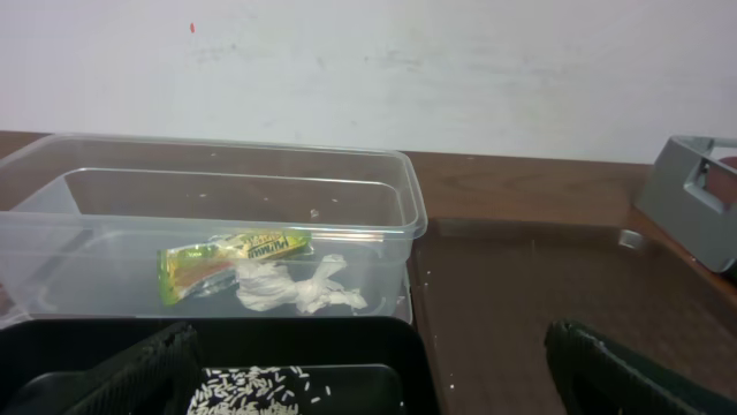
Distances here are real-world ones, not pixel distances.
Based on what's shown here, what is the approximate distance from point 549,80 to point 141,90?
606 mm

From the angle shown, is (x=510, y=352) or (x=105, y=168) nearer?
(x=510, y=352)

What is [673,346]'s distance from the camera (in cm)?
31.1

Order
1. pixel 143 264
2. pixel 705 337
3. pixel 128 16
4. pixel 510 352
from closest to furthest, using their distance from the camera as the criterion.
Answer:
pixel 143 264
pixel 510 352
pixel 705 337
pixel 128 16

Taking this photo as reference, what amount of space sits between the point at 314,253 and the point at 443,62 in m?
0.398

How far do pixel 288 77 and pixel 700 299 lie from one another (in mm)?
552

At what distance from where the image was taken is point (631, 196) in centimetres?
54.3

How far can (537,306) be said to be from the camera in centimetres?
33.8

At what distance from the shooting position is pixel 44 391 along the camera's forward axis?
0.782ft

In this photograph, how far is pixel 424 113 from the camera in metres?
0.582

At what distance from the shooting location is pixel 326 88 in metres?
0.551

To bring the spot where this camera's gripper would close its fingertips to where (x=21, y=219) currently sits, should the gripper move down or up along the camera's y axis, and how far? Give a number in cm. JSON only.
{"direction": "up", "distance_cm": 2.7}

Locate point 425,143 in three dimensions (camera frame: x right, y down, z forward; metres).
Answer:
(0.088, -0.105, 0.608)

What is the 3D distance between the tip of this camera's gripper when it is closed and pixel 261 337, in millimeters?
186

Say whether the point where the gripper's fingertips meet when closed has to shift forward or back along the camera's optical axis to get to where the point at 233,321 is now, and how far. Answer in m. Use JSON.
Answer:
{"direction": "forward", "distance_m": 0.157}

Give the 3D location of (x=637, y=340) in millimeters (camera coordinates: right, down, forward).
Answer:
(225, 112, 313)

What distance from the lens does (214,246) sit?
25.6 centimetres

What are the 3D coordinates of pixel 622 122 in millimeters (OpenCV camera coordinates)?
(415, -141, 612)

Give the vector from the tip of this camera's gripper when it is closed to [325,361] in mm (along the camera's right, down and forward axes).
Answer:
(-32, 76, 173)

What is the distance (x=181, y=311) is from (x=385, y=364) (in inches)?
6.42

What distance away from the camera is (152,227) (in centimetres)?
24.0

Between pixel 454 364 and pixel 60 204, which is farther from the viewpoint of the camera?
pixel 60 204

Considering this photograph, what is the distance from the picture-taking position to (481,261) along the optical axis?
387 millimetres

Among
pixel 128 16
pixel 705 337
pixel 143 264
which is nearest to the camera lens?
pixel 143 264

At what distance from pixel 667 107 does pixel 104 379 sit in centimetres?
78.0

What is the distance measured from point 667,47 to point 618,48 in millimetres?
76

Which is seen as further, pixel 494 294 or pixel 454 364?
pixel 494 294
